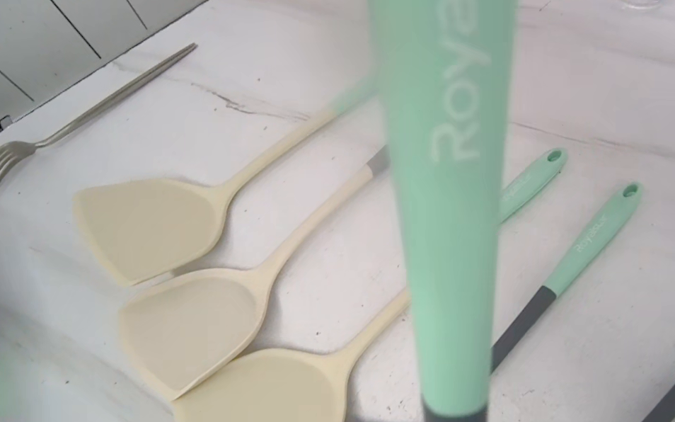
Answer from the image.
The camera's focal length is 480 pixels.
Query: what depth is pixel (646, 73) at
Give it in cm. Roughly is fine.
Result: approx. 37 cm
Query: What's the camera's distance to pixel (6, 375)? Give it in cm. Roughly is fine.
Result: approx. 39 cm
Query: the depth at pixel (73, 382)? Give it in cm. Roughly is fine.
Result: approx. 37 cm
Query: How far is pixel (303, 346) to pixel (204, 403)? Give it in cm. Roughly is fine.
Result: approx. 7 cm
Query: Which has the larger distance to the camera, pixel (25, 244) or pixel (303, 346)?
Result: pixel (25, 244)
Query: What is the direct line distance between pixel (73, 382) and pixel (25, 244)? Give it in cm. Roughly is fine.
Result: approx. 13 cm
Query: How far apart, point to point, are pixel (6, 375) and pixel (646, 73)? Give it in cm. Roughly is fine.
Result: approx. 54 cm
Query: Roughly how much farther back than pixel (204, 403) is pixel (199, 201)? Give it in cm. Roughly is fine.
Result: approx. 11 cm
